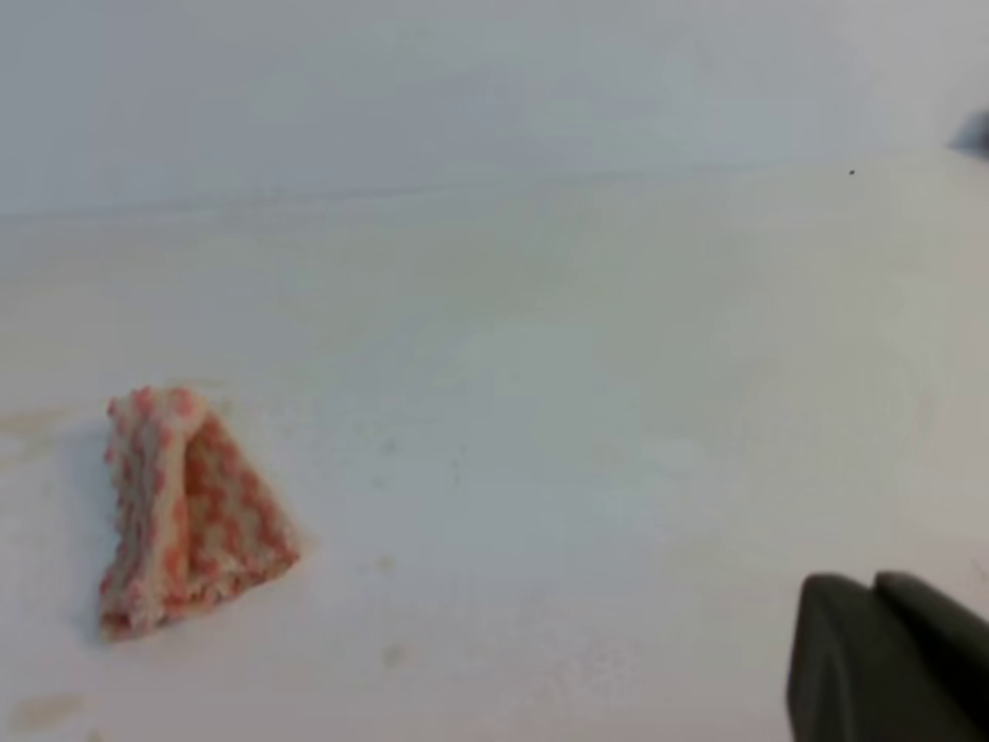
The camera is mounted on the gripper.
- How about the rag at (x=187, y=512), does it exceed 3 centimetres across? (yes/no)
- yes
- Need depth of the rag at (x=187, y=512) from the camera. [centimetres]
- 35.1 centimetres
